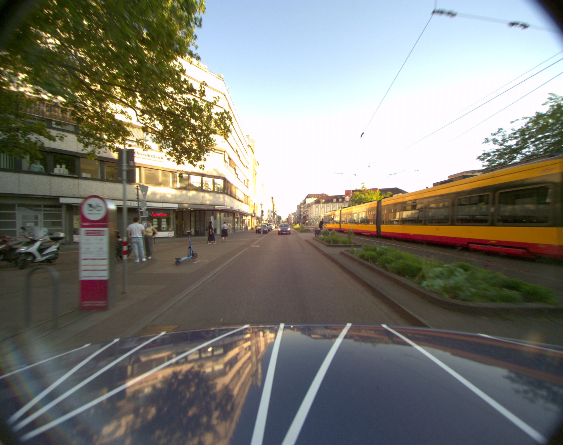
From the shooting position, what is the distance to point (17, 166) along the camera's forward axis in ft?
42.3

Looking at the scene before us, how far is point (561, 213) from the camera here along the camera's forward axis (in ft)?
20.0

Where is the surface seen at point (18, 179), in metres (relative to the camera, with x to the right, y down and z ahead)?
(-17.18, -2.92, 12.86)

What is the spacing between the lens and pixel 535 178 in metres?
6.22

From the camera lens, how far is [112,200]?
634 inches

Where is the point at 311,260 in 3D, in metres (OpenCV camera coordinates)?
(1.23, 1.54, 8.48)

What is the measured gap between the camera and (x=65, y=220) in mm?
14828

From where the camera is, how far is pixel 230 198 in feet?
83.3

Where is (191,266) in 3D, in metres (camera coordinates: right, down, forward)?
(-3.56, 1.63, 7.72)

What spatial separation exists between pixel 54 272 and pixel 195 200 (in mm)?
14886

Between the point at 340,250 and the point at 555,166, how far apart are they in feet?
24.1

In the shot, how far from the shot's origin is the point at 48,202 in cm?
1423

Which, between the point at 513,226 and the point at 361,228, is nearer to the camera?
the point at 513,226

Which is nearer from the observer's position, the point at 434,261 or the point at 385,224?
the point at 434,261

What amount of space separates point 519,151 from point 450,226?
58.2 feet

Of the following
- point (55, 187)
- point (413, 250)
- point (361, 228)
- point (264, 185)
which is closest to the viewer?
point (413, 250)

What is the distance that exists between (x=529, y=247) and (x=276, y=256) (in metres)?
8.97

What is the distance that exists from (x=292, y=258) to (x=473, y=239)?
25.1 ft

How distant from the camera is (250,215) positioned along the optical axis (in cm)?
4040

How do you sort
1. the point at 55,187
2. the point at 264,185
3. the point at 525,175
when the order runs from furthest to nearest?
the point at 264,185
the point at 55,187
the point at 525,175

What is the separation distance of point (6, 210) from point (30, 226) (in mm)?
1457

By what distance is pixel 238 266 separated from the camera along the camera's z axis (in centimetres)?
785

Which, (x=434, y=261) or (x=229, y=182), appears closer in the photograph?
(x=434, y=261)
